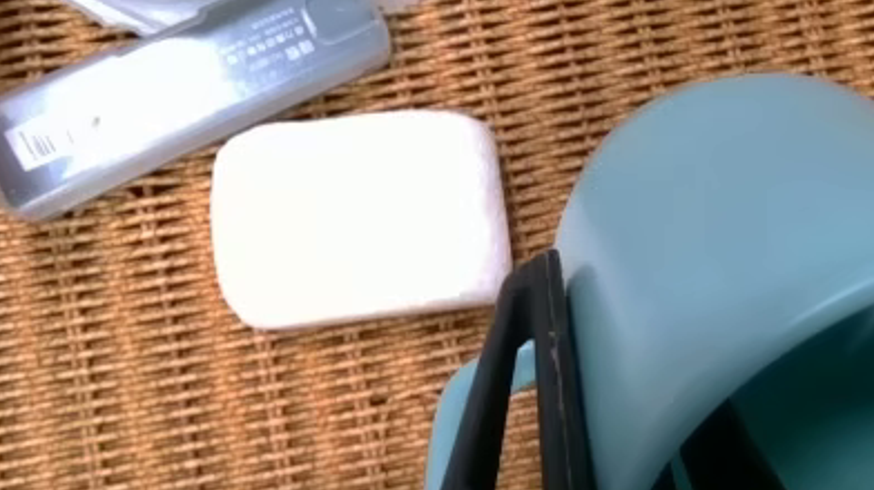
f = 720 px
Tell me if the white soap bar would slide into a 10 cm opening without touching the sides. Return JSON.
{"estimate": true}
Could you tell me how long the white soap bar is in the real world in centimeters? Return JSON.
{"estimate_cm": 8.3}
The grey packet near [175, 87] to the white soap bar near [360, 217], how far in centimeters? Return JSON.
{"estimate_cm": 7.2}
